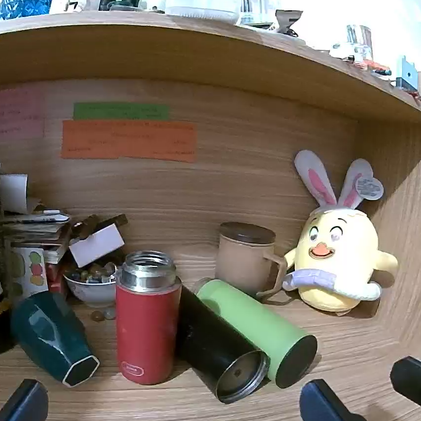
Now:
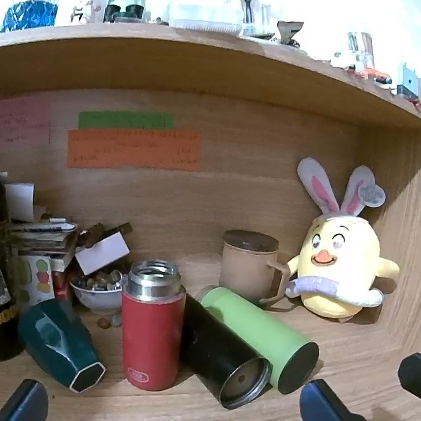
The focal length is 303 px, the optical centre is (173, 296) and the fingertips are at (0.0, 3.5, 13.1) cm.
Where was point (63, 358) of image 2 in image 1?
[56, 351]
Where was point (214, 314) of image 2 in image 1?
[210, 307]
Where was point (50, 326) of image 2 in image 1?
[44, 319]
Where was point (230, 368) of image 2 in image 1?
[226, 362]
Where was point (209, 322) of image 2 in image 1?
[205, 315]
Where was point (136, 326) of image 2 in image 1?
[130, 319]
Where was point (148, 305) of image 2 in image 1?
[143, 296]
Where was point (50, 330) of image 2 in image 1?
[44, 324]
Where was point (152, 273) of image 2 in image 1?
[147, 264]
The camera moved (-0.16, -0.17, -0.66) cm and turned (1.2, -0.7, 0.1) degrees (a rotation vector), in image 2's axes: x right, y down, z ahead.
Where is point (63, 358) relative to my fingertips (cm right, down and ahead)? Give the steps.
Same point in image 1: (56, 351)
Lens distortion: too large to triangulate
Estimated depth ≈ 28.0 cm
Right of the camera ≈ -10.9 cm
Down from the camera ≈ 6.0 cm
From the fingertips = (right, down, depth) - fingertips = (-10.9, 6.0, 28.0) - (0.0, 3.5, 13.1) = (-10.9, 2.5, 14.9) cm
Between the fingers? no
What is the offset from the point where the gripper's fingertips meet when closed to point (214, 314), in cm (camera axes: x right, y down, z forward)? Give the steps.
Same point in image 1: (210, 307)
Lens distortion: small
Without the rotation = (210, 307) rotated by (-1.2, 0.7, -0.1) degrees = (214, 313)
Parallax in y = 313 - 314 = -1 px, too small to triangulate
Estimated depth ≈ 38.6 cm
Right of the camera = (x - centre x) × depth / focal length = (214 - 173) × 38.6 / 303 = 5.2 cm
Down from the camera = (y - centre y) × depth / focal length = (314 - 296) × 38.6 / 303 = 2.3 cm
From the fingertips = (right, down, depth) - fingertips = (5.2, 2.3, 38.6) - (0.0, 3.5, 13.1) = (5.2, -1.2, 25.5) cm
Between the fingers? no
